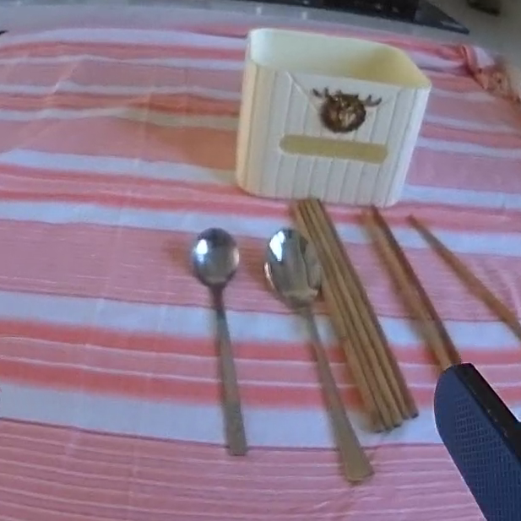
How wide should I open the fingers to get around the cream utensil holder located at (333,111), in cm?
15.6 centimetres.

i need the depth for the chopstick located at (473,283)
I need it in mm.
393 millimetres.

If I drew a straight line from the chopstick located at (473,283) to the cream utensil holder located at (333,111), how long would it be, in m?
0.186 metres.

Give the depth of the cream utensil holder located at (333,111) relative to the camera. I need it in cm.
41.6 centimetres.

